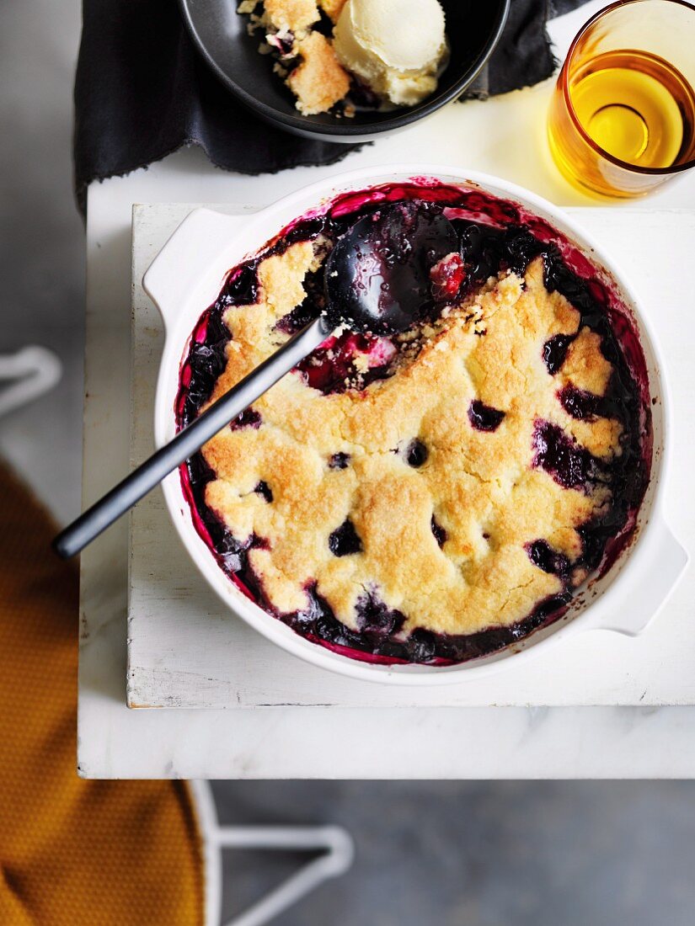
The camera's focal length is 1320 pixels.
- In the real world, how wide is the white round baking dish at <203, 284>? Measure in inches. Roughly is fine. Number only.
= 10
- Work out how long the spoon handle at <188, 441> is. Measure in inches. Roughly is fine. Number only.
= 6
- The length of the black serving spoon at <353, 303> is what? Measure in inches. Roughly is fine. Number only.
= 10
